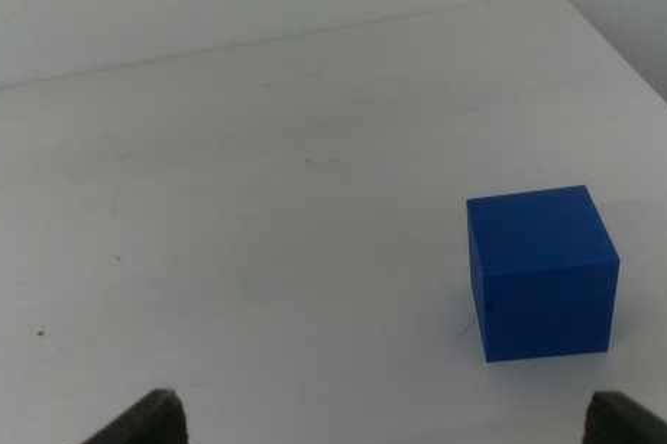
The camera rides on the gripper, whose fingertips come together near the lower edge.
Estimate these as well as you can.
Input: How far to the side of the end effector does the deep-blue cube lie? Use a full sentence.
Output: Lining my fingers up with the deep-blue cube takes a sideways move of 67 mm to the right.
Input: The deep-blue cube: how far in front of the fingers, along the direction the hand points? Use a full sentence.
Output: The forward distance from the fingertips along the gripper's axis to the deep-blue cube is 138 mm.
